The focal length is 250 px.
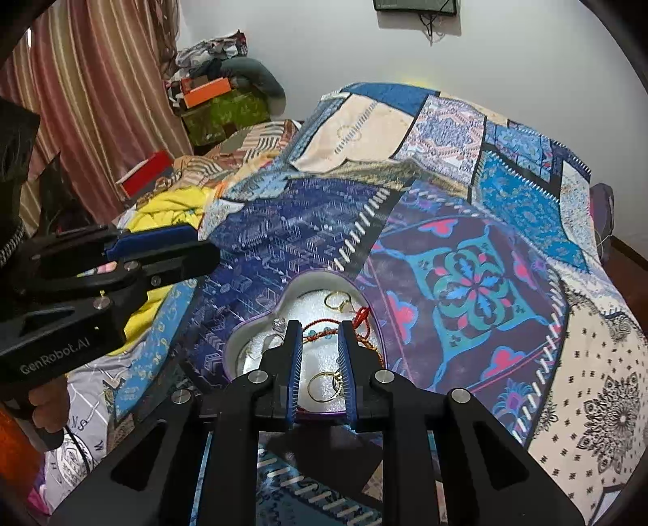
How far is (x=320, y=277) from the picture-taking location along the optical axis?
172 mm

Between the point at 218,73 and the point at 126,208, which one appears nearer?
the point at 218,73

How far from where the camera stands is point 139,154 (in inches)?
50.75

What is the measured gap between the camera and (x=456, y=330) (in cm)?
15.9

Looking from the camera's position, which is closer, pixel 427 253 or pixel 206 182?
pixel 427 253

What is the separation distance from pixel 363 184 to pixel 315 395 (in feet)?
0.71

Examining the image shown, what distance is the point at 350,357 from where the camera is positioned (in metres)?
0.09

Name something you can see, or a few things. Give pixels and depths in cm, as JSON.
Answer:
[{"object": "heart-shaped tray", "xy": [302, 279], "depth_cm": 17.0}]

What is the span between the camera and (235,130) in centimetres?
109.2

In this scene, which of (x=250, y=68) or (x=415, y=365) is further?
(x=250, y=68)

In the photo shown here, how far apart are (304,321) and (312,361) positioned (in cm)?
2.8

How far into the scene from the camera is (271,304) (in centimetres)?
19.4

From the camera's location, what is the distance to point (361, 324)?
0.15m

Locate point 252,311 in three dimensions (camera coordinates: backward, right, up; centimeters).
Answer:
(-19.3, -5.0, -3.5)

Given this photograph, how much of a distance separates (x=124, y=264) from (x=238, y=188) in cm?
32.2

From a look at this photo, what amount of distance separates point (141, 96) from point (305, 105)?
3.838 feet

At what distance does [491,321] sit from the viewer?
0.15 metres

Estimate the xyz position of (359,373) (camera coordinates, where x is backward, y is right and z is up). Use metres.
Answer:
(-0.081, 0.015, -0.037)
